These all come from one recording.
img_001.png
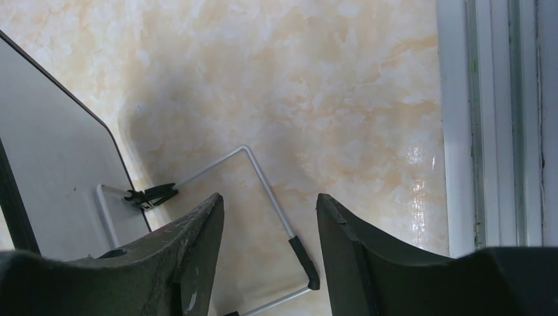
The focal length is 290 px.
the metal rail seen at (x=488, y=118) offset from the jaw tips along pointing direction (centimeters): 9.5
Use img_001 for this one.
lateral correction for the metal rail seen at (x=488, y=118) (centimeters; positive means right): 17.7
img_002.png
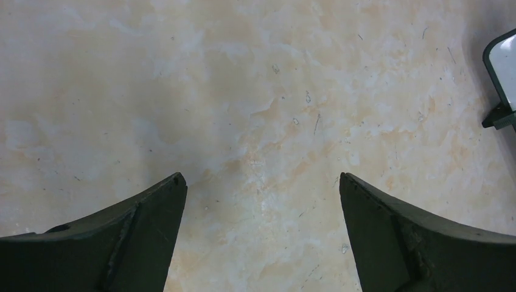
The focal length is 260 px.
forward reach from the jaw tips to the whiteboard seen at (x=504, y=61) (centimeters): 20.3
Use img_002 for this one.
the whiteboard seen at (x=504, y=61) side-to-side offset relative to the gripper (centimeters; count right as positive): 29.4
